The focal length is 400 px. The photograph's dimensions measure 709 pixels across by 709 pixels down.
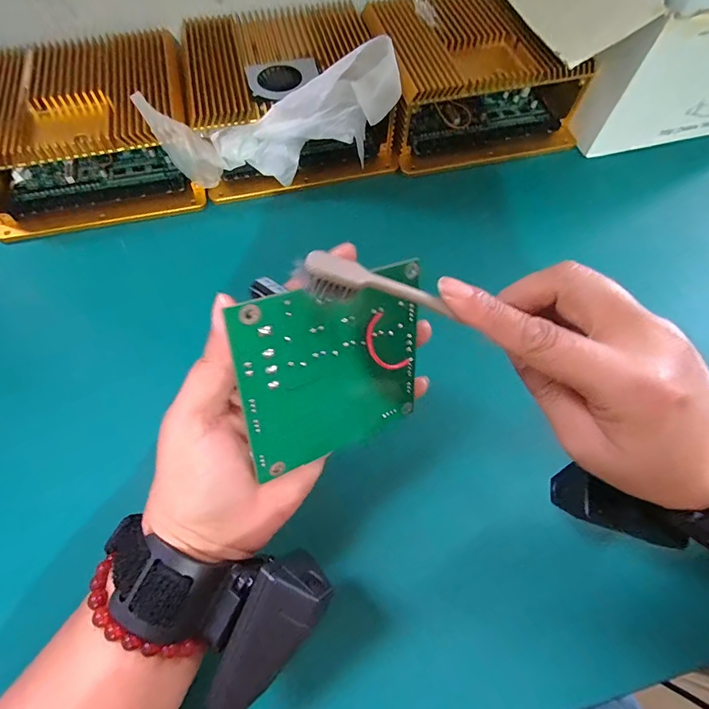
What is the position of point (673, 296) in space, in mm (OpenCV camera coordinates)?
(398, -73, 514)

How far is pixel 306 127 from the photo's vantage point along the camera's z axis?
1.024ft

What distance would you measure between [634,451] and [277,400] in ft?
0.493

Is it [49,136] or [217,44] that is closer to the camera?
[49,136]

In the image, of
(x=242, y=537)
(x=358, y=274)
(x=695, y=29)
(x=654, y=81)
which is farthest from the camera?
(x=654, y=81)

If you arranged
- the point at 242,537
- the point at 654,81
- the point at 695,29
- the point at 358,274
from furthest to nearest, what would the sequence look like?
the point at 654,81
the point at 695,29
the point at 242,537
the point at 358,274

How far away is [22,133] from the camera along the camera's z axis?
0.323 m

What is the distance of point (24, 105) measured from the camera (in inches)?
12.83

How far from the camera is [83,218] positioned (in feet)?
1.157

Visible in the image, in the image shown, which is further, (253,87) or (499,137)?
(499,137)

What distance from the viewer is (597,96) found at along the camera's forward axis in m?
0.378

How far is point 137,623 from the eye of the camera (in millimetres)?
163

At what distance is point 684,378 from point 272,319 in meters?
0.161

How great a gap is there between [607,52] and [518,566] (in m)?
0.429

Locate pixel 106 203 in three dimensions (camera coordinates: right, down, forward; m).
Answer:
(-0.228, -0.139, 0.355)

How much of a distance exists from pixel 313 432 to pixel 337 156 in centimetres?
29.5

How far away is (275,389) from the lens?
169 millimetres

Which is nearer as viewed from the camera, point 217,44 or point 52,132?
point 52,132

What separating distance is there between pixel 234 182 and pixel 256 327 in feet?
0.907

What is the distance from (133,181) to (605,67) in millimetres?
440

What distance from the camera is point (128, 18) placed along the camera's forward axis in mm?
371

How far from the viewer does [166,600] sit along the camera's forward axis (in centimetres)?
16.6

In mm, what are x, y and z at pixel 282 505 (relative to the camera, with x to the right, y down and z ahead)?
(-36, 74, 194)
